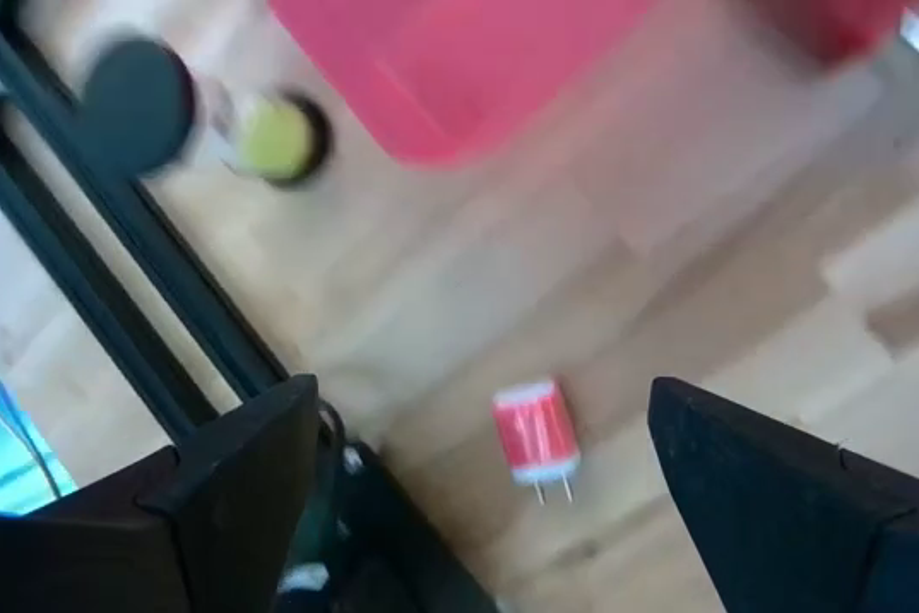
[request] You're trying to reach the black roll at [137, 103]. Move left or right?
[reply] The answer is left.
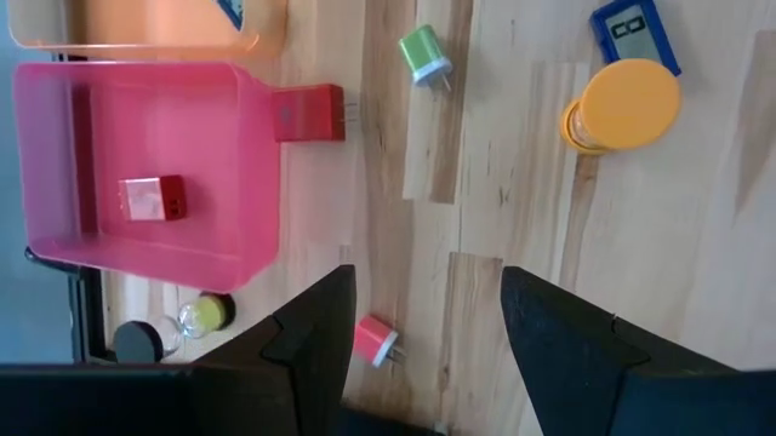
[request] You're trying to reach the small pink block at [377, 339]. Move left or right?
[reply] The answer is left.
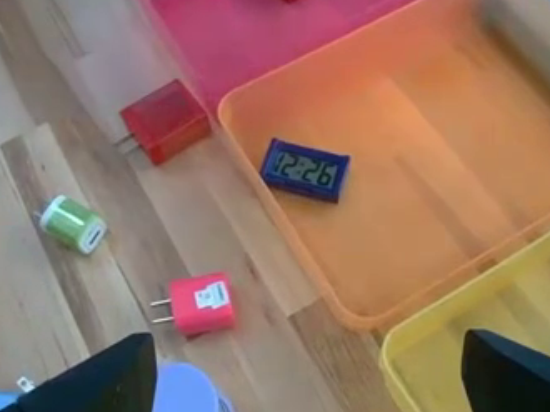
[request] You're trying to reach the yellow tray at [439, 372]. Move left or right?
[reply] The answer is right.
